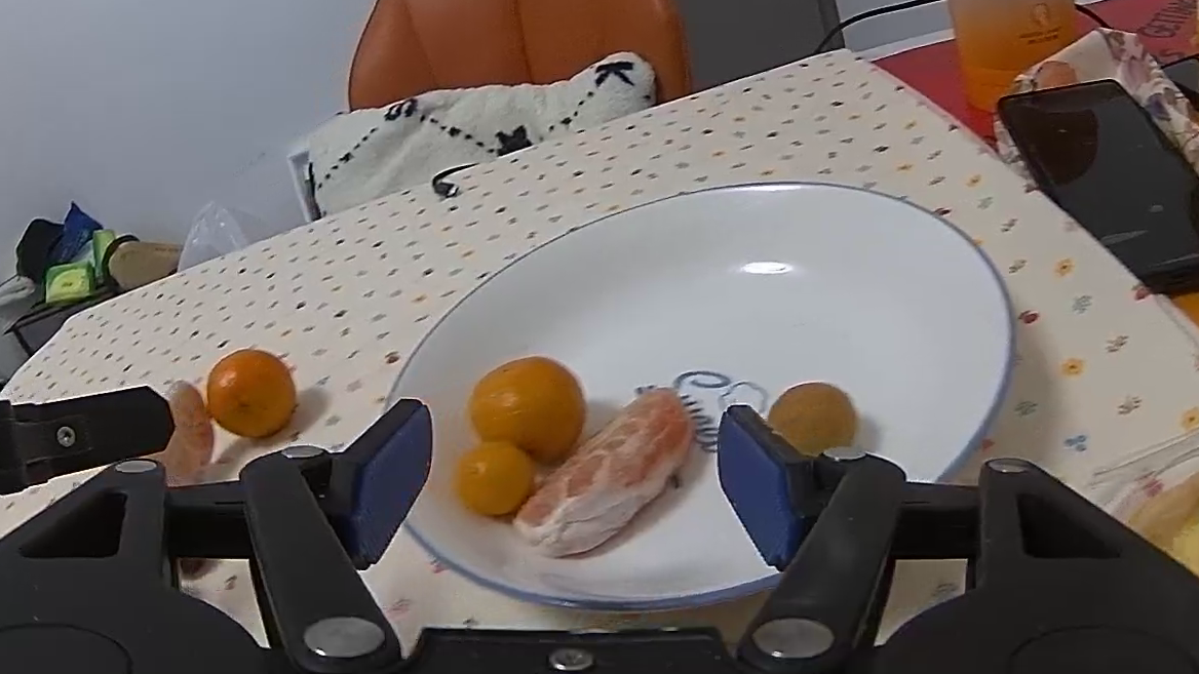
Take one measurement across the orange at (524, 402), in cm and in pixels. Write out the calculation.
Real span ≈ 3.9 cm
Edge pixels: (475, 385), (583, 424)
Span in pixels = √((583 - 475)² + (424 - 385)²) = 115 px
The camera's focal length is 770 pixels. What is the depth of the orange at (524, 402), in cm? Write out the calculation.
Distance from the camera = focal length × real span / span in pixels = 770 × 3.9 / 115 = 26.1 cm
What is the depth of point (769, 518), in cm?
10.0
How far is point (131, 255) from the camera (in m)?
1.685
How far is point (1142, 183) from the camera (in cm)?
26.3
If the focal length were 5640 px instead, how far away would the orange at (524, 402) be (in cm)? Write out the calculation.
Distance from the camera = focal length × real span / span in pixels = 5640 × 3.9 / 115 = 191.3 cm
